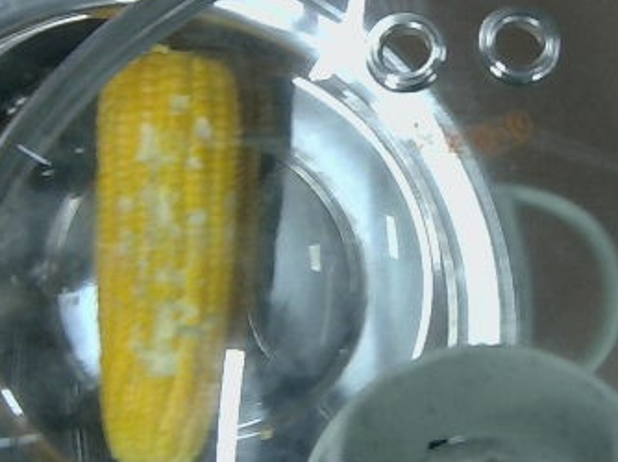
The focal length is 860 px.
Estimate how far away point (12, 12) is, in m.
0.272
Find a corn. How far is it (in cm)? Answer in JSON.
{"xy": [167, 183], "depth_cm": 27.9}
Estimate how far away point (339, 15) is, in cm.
23.2
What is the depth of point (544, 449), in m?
0.147
